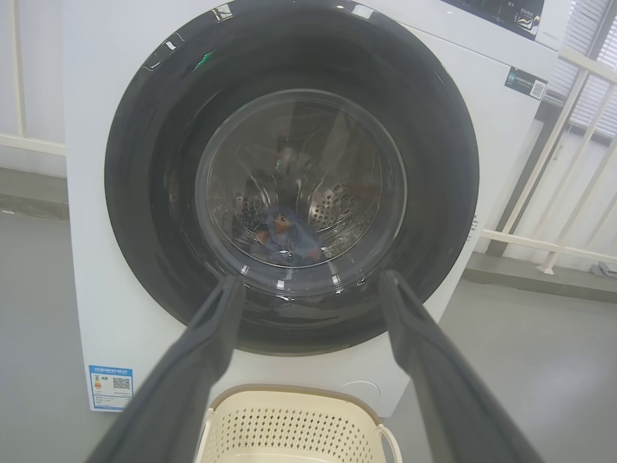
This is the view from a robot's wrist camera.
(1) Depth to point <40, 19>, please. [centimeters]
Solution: approximately 102.5 centimeters
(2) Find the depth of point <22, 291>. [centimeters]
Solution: approximately 79.7 centimeters
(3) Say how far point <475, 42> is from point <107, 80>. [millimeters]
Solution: approximately 439 millimeters
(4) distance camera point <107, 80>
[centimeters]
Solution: approximately 35.7 centimeters
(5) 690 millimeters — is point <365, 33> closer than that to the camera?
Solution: yes
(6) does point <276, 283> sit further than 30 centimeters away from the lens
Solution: yes
